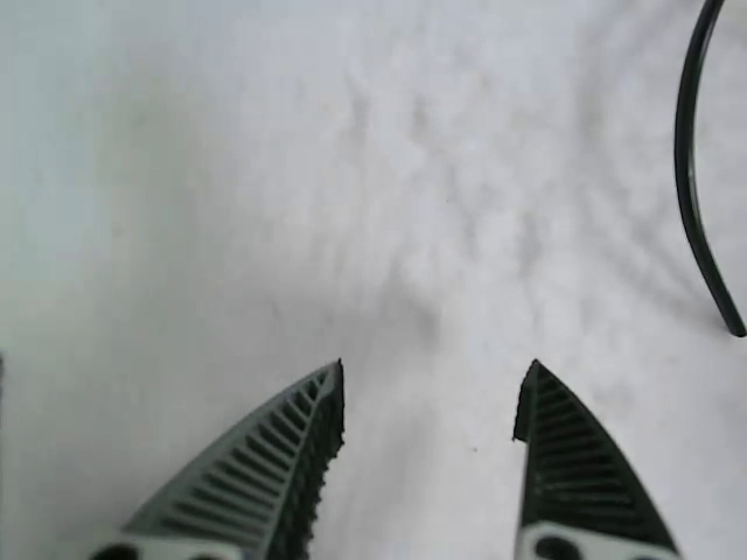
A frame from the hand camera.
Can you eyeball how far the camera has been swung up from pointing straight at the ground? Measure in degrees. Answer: 12
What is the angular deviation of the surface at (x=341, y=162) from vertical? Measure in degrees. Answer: 90
